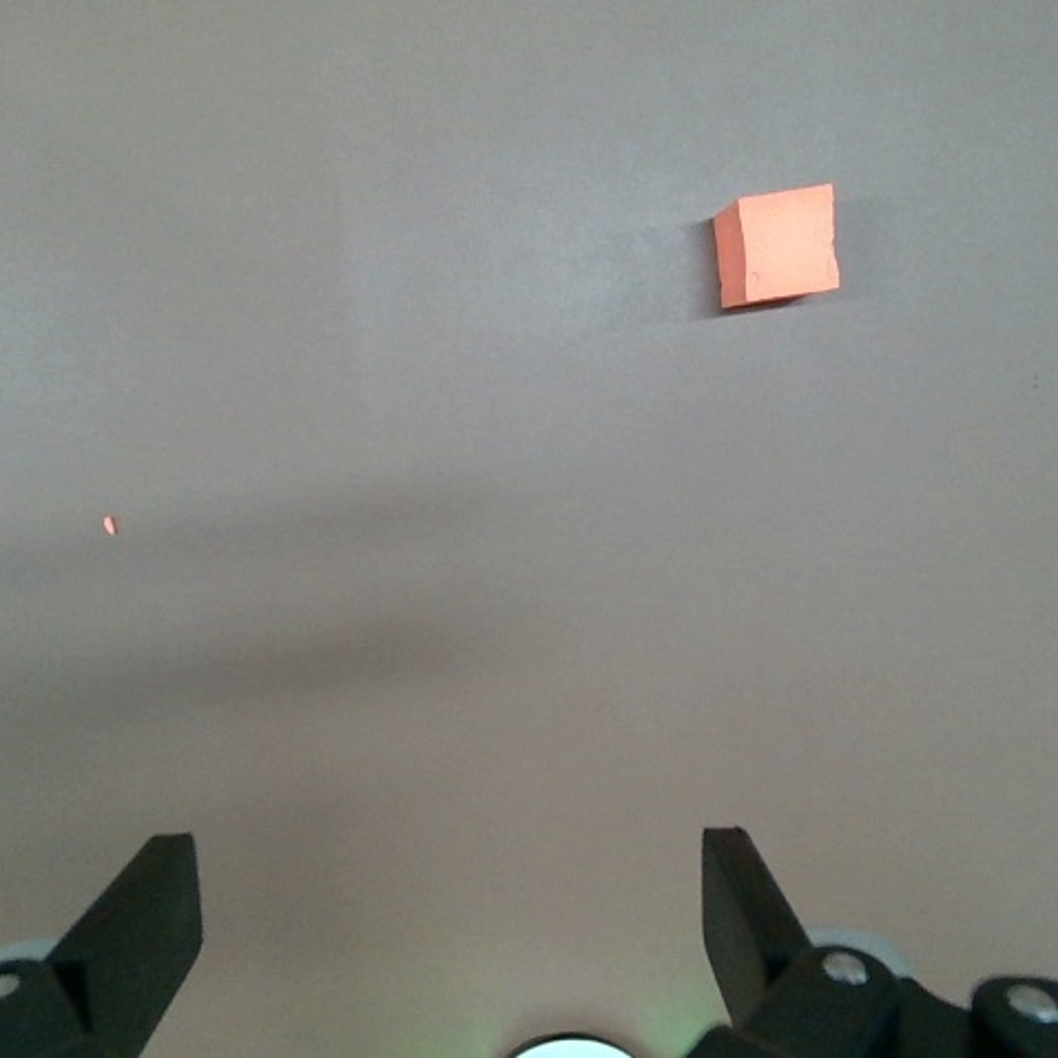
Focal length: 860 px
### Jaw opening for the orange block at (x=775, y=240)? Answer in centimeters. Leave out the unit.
7.3

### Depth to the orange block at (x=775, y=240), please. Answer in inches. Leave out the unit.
20.9

